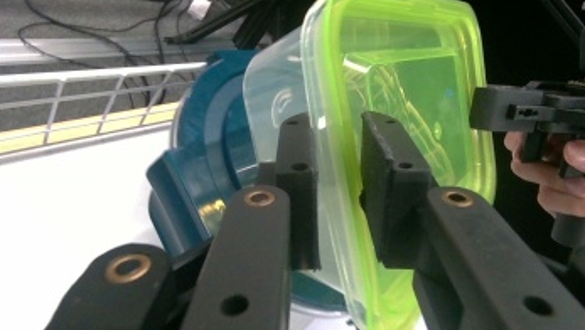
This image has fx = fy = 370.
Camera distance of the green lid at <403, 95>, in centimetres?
19cm.
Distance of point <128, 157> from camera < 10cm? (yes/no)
No.
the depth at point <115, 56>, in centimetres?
135cm.
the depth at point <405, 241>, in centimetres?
9cm.
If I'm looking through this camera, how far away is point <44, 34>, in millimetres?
1233mm.
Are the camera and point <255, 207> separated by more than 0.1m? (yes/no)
No.
